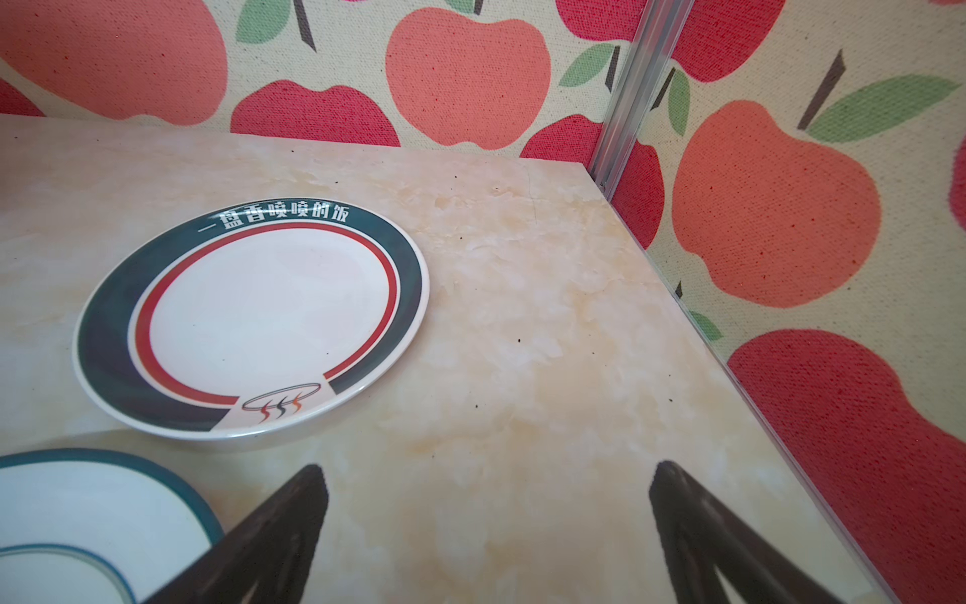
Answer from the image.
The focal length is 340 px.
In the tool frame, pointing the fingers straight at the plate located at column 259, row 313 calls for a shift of 143 mm to the left and 22 mm down.
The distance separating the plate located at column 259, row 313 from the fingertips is 191 mm.
